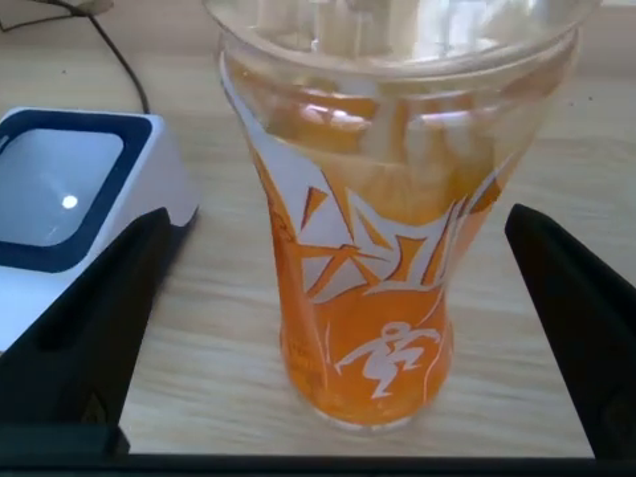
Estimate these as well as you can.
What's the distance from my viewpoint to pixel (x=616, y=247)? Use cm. 22.6
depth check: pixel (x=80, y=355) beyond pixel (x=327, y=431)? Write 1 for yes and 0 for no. 0
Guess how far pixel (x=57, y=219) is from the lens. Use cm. 17.9
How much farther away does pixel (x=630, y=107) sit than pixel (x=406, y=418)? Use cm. 12.6
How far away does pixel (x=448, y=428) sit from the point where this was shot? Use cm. 17.9
